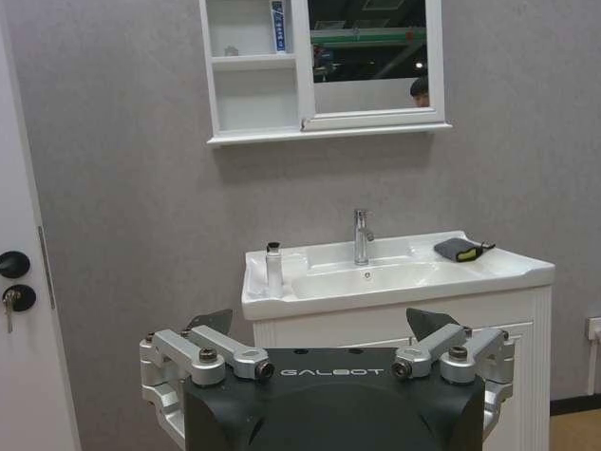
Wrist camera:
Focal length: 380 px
(1) How far are the spot at pixel (285, 39) and the spot at pixel (177, 297) from each other (m)?
Solution: 0.932 m
(2) am i right that the spot at pixel (25, 307) is further from camera than the spot at pixel (27, 78)
Solution: No
(3) Kindly provide the distance between the spot at pixel (416, 25) and the spot at pixel (27, 78). Report lengths in m.
Solution: 1.233 m
(4) Let me know whether the spot at pixel (177, 297) is farther from the camera than 1.8 m.
Solution: No
